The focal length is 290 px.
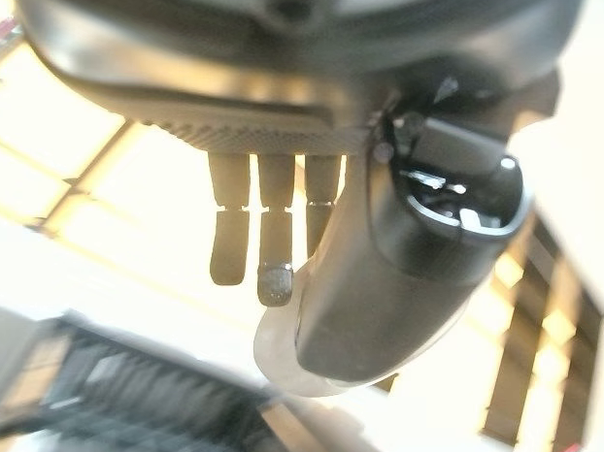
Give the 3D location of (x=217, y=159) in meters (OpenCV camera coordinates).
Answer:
(-0.032, -0.025, 0.114)

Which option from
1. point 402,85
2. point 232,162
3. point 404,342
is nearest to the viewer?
point 402,85

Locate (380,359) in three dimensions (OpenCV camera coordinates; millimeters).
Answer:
(24, 41, 87)

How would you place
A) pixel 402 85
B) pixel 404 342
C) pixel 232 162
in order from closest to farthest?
pixel 402 85, pixel 404 342, pixel 232 162

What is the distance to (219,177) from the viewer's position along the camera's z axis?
0.120 meters

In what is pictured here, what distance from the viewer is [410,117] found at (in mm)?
53

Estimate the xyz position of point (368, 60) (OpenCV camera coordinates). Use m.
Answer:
(0.010, -0.025, 0.045)

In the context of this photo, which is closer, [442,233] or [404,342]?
[442,233]

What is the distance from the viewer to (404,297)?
68 millimetres

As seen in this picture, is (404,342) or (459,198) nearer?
(459,198)

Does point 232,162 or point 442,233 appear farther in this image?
point 232,162

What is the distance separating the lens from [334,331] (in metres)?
0.089

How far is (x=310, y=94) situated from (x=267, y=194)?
0.244 ft

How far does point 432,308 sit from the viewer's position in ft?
0.228

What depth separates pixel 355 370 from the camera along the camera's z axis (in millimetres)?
95

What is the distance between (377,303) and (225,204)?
0.267ft

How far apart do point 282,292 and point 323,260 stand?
0.046 m

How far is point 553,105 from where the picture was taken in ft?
0.166

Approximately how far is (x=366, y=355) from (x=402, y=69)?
0.077m

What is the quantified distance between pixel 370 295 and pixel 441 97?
45 millimetres

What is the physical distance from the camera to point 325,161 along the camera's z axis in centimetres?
11.9

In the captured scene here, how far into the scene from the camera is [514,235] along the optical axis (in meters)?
0.058
